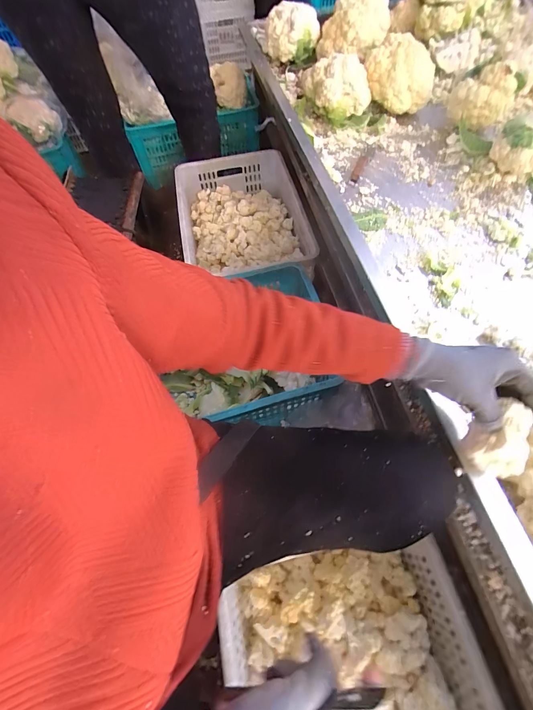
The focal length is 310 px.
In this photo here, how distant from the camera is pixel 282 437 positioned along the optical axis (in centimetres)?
43.4

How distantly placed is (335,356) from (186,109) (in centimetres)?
98.7

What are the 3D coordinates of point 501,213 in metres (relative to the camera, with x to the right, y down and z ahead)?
(0.524, -0.316, 0.700)

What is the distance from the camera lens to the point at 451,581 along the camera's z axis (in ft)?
1.599

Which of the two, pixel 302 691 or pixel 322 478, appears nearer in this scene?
pixel 302 691

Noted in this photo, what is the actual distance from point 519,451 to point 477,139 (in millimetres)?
817

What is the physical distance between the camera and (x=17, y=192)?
13.5 cm

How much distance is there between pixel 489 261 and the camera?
0.648 meters

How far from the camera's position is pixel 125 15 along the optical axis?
670 millimetres

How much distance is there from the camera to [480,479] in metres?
0.398

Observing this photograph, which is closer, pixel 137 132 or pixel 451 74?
pixel 451 74

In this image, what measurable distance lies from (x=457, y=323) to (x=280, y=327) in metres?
0.407

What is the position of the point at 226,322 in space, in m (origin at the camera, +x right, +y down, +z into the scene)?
(-0.039, -0.032, 0.308)

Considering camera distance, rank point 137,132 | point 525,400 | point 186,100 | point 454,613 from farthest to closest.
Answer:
point 137,132 → point 186,100 → point 454,613 → point 525,400

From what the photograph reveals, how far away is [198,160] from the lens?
3.565 feet

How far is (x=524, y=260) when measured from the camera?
63.2cm

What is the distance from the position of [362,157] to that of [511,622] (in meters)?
0.956

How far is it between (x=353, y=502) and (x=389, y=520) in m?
0.045

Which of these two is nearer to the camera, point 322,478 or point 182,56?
point 322,478

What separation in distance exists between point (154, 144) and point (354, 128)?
2.723 feet

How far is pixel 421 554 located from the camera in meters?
0.534

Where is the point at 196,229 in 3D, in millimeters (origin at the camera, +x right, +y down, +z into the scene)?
(-237, -429, 1067)

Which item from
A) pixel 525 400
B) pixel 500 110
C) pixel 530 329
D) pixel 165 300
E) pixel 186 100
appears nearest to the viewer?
pixel 165 300
